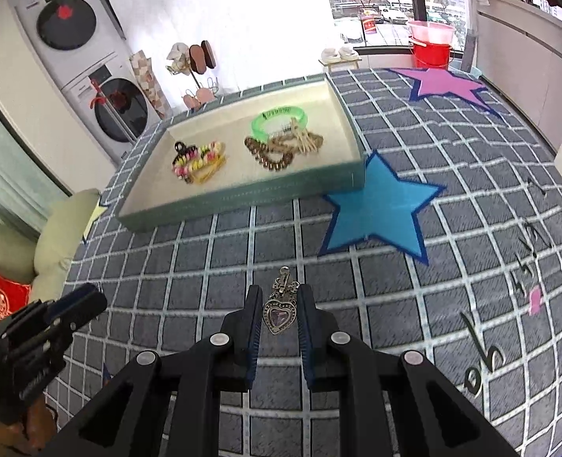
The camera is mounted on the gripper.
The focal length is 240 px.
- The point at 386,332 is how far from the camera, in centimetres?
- Looks like 14.2 centimetres.
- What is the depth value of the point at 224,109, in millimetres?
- It's roughly 350 millimetres from the lens.
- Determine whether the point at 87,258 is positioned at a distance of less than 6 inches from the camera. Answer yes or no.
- no
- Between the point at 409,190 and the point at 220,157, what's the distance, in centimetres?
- ~22.5 centimetres
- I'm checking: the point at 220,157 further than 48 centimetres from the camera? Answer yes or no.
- no
